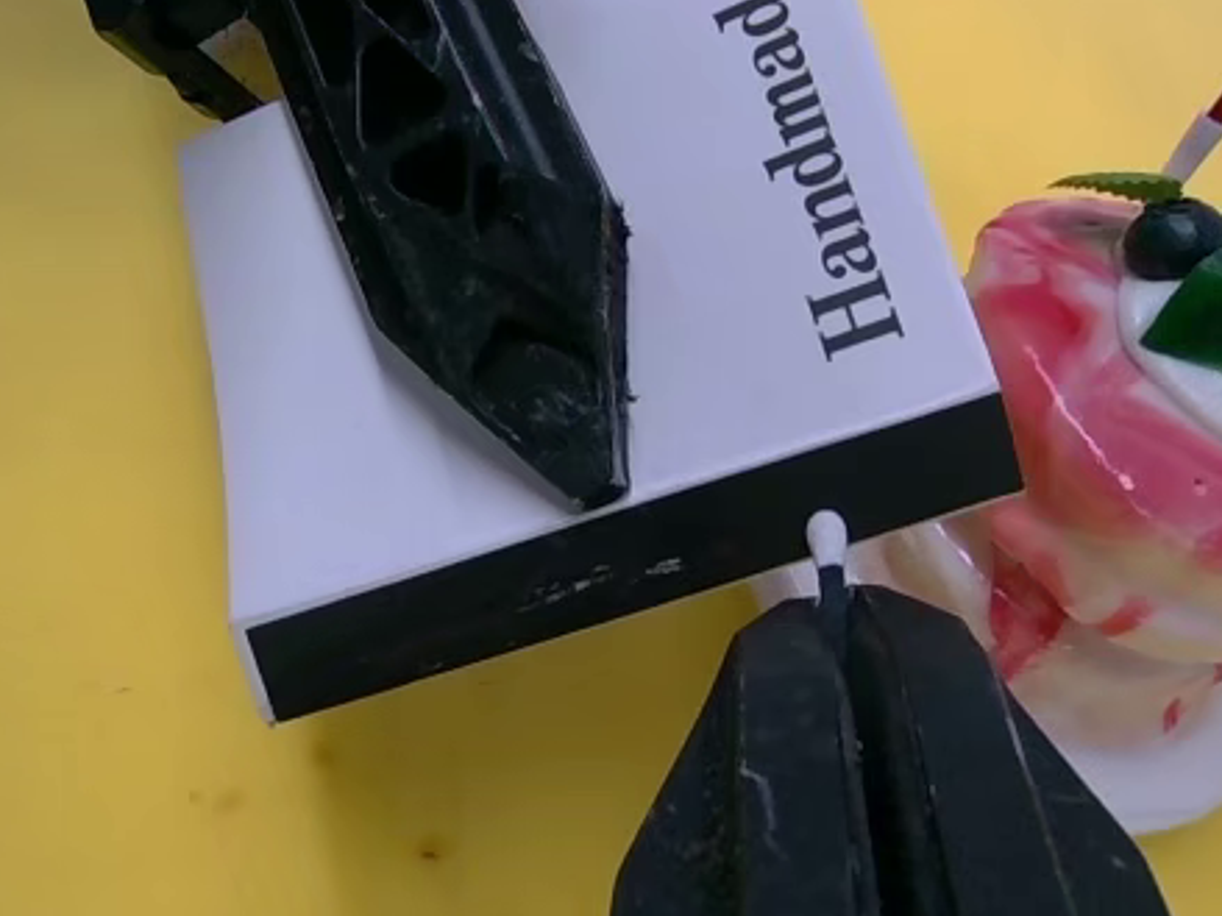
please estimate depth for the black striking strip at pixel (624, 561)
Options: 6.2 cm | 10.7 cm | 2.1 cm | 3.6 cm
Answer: 10.7 cm
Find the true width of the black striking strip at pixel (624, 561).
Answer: 1.0 cm
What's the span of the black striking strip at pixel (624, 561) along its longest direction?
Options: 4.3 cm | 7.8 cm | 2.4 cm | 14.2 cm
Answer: 7.8 cm
